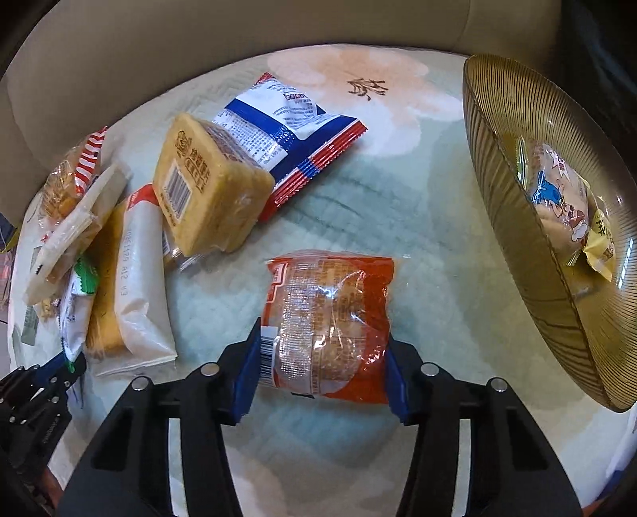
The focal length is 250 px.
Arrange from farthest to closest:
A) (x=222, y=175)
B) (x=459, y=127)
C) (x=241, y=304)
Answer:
(x=459, y=127), (x=241, y=304), (x=222, y=175)

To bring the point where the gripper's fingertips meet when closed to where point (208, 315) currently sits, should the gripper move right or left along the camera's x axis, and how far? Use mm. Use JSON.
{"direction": "left", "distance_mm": 64}

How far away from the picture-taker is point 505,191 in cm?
6.9

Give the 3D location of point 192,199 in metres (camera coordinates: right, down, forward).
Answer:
(-0.059, -0.030, 0.102)

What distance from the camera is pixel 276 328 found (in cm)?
9.6

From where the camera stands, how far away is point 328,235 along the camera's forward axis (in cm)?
13.7

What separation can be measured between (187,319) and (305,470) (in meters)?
0.110

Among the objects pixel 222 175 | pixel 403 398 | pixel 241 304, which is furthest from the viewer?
pixel 241 304

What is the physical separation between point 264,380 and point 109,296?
10.1cm

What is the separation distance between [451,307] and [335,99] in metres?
0.184

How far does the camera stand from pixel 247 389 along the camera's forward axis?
0.253 ft

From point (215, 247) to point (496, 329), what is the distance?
161mm

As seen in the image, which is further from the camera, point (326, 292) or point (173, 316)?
point (173, 316)

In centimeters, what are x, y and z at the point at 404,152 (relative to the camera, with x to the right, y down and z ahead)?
(6.0, -7.8, 15.3)

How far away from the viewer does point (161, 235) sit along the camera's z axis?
128mm

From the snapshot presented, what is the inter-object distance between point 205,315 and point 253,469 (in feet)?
0.314

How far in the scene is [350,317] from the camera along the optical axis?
93 millimetres

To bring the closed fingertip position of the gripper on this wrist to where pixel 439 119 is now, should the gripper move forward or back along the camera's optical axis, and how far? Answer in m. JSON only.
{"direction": "forward", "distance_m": 0.036}

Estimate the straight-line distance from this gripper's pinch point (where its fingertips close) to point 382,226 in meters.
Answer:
0.068

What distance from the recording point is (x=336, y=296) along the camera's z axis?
9.6 cm

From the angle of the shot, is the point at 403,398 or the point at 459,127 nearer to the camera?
the point at 403,398

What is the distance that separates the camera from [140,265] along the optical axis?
10.6 cm

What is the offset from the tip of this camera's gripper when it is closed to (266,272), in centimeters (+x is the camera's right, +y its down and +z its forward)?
(-3.0, -3.1, 0.4)

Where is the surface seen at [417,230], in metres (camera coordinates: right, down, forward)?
(0.056, -0.019, 0.133)

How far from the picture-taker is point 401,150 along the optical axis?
15.4 centimetres

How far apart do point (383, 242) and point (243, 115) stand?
4.73 inches

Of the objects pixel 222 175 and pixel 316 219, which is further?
pixel 316 219
